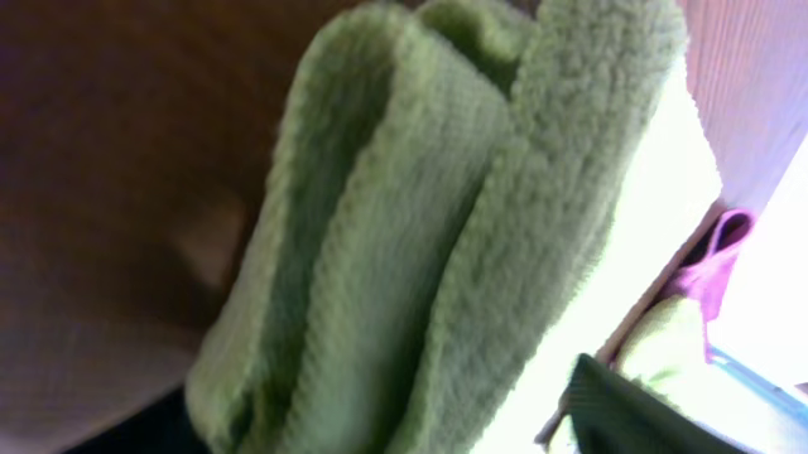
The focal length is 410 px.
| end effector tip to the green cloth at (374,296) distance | 4.2 cm |
